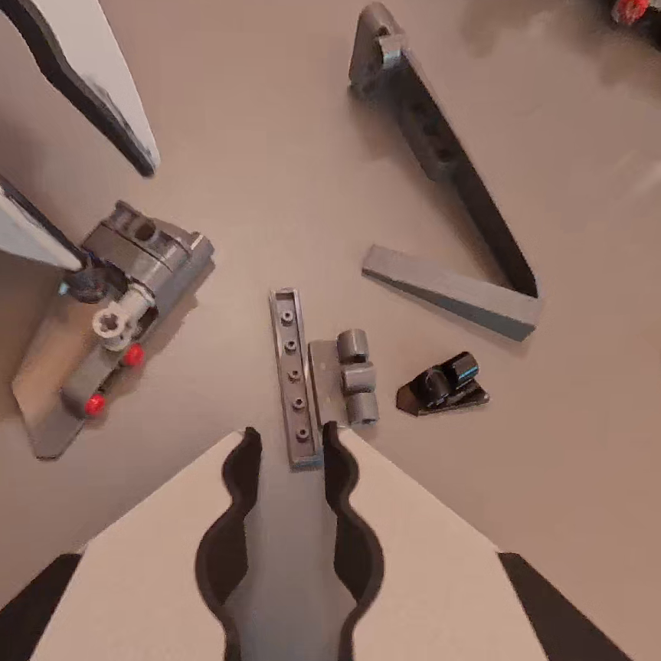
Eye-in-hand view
From the camera, how far is the spot at (61,381) in inches? Just the number. Answer: 6.0
Find which of the thin dark grey plate located at (290,377) and the spot at (449,44) lies farther from the camera. Answer: spot at (449,44)
So how far away from us is the spot at (31,213) in this picture in inches? Just the number. Answer: 5.4
Depth of the spot at (353,183) from the viewer in inches? Just the number. Answer: 7.6
How far is it from the thin dark grey plate located at (290,377) over to the spot at (31,213) in inches? Just the number. Answer: 2.7
distance camera the spot at (270,532)
Answer in inches. Just the number. Answer: 5.7
Depth to the spot at (10,577), please. Answer in inches. Just the number. Answer: 5.2
In this picture, how far from the camera is the spot at (50,642) in inches? Just the number. Answer: 2.7
